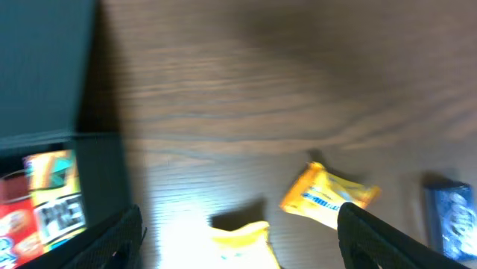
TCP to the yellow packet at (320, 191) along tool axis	12.3 cm
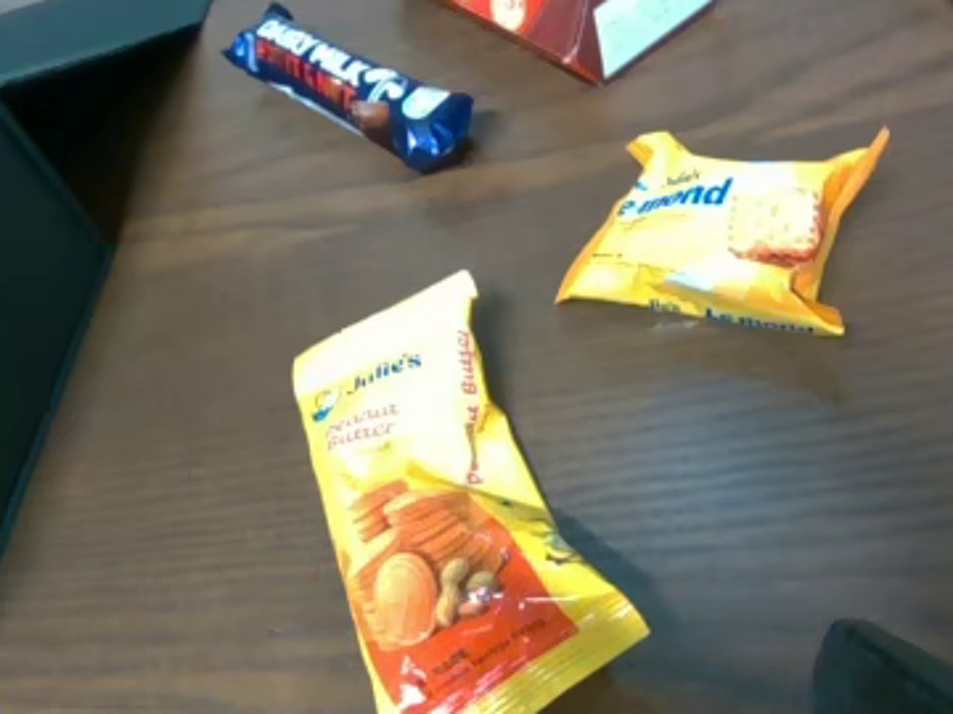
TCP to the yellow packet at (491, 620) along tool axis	8.1 cm
